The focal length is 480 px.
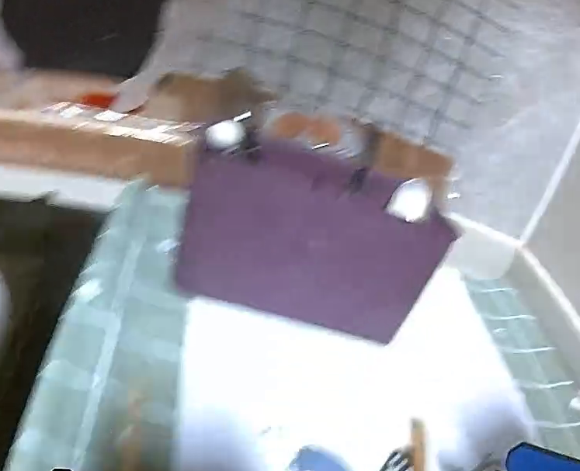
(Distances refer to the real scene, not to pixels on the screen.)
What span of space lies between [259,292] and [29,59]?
1.022 ft

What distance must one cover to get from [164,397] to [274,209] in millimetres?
134

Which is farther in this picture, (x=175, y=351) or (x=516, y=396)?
(x=516, y=396)

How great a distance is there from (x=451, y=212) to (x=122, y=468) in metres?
0.457

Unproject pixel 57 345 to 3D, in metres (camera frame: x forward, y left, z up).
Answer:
(0.229, 0.124, -0.056)

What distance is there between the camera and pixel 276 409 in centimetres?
27.2

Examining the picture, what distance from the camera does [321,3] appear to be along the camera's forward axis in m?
0.413

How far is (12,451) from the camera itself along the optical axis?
16.8cm

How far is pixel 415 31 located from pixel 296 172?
0.691ft

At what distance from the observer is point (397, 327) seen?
359mm

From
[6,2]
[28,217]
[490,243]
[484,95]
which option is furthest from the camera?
[490,243]

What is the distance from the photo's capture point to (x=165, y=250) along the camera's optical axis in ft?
1.209

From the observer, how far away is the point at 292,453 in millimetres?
248

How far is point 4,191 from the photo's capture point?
1.249 ft

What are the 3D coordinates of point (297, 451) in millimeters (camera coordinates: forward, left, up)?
(250, -8, -120)

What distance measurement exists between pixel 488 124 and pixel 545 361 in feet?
0.827

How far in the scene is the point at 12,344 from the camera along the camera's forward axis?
0.225m

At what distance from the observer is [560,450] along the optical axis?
0.339 meters

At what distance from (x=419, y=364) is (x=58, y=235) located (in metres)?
0.299

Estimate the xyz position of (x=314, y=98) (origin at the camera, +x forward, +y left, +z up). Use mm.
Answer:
(460, -28, 135)

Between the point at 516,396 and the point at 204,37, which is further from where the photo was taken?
the point at 204,37

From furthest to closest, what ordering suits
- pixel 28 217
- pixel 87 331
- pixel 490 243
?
1. pixel 490 243
2. pixel 28 217
3. pixel 87 331

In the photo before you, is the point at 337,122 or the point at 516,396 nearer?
the point at 516,396
